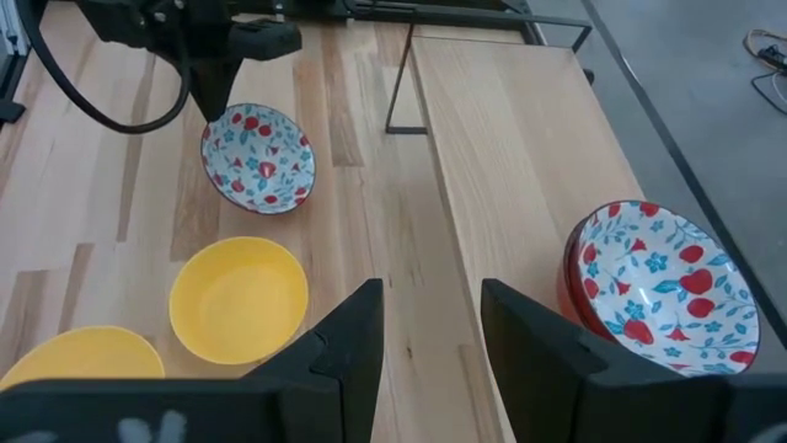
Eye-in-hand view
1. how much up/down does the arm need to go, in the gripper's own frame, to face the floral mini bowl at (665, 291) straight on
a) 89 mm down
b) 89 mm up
a)
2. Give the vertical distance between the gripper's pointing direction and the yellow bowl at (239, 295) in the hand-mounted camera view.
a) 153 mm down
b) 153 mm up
a)
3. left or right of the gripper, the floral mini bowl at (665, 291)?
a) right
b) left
a)
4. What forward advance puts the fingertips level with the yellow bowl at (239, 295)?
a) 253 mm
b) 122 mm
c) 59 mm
a)
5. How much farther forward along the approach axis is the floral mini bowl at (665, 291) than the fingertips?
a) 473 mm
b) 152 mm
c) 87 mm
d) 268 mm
b)
